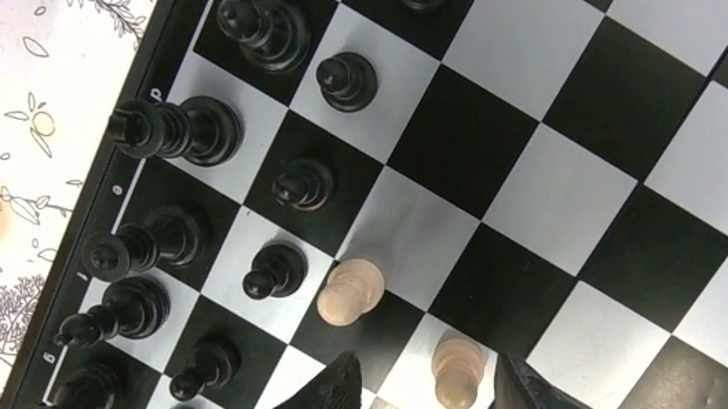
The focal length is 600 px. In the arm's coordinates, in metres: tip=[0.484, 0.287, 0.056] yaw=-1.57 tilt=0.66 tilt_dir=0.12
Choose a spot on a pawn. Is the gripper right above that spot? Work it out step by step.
Pawn: pixel (355, 282)
Spot straight below the gripper: (439, 327)
Offset right in the picture: about -0.022 m
Offset up in the picture: about 0.016 m
Picture right, in the arm's axes = (cos(yaw), sin(yaw)) = (cos(-1.57), sin(-1.57)) = (0.001, -1.000)
Picture up, in the arm's axes = (-sin(yaw), cos(yaw)) = (1.000, 0.001)
Move = offset right * picture right + offset up * picture up = -0.022 * (0.001, -1.000) + 0.016 * (1.000, 0.001) = (0.016, 0.022) m
Target = tip + move = (0.484, 0.287) + (0.016, 0.022) = (0.500, 0.309) m
Length of the move = sqrt(0.016^2 + 0.022^2) = 0.027 m
Lined up (within 0.02 m)? 0.027 >= 0.02, so no
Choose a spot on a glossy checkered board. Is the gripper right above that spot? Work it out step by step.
Glossy checkered board: pixel (668, 164)
Spot straight below the gripper: (439, 327)
Offset right in the picture: about 0.063 m
Offset up in the picture: about 0.047 m
Picture right, in the arm's axes = (cos(yaw), sin(yaw)) = (cos(-1.57), sin(-1.57)) = (0.001, -1.000)
Picture up, in the arm's axes = (-sin(yaw), cos(yaw)) = (1.000, 0.001)
Move = offset right * picture right + offset up * picture up = 0.063 * (0.001, -1.000) + 0.047 * (1.000, 0.001) = (0.047, -0.063) m
Target = tip + move = (0.484, 0.287) + (0.047, -0.063) = (0.531, 0.224) m
Length of the move = sqrt(0.047^2 + (-0.063)^2) = 0.079 m
Lined up (within 0.02 m)? 0.079 >= 0.02, so no
